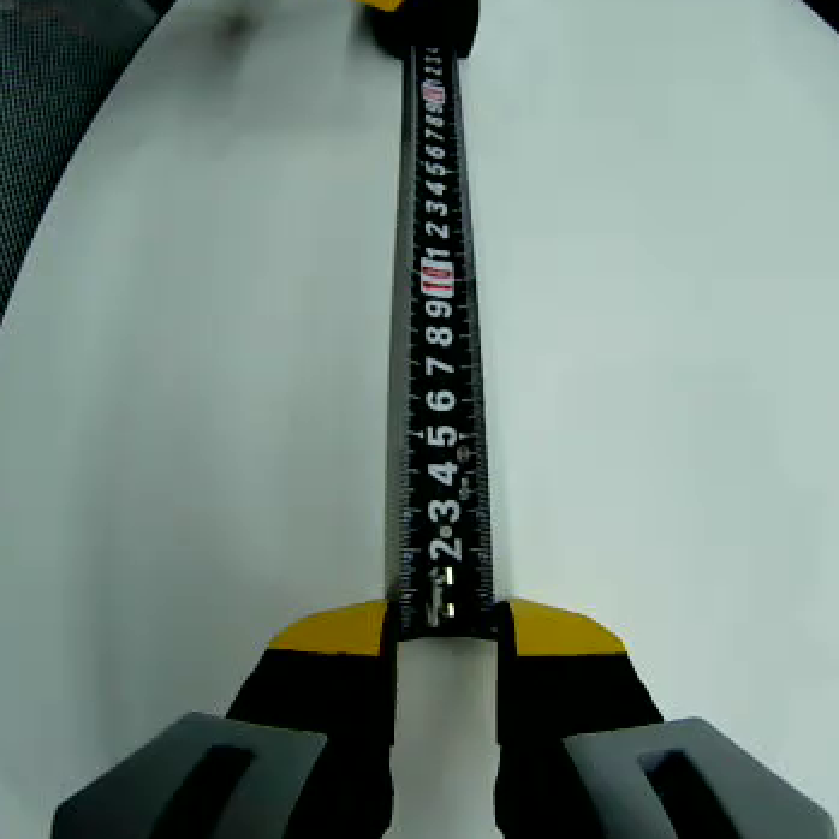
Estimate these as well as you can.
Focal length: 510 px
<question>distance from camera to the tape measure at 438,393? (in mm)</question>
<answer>134</answer>
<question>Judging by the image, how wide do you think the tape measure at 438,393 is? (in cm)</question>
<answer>2.1</answer>
